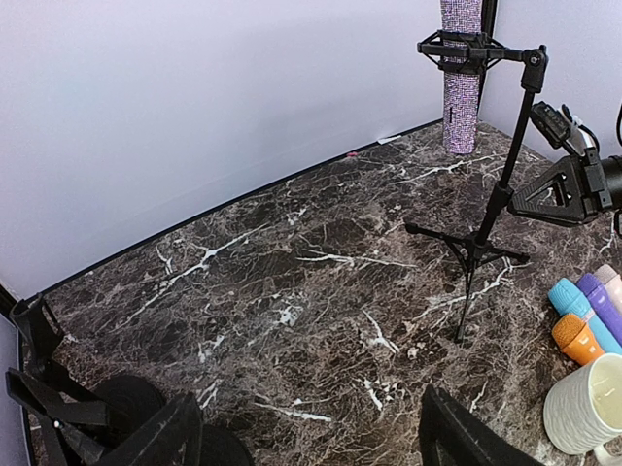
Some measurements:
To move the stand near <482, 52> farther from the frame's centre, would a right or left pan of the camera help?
Left.
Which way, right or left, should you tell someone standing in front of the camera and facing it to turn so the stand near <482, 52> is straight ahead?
Left.
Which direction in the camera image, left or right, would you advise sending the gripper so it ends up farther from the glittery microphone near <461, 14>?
Left.
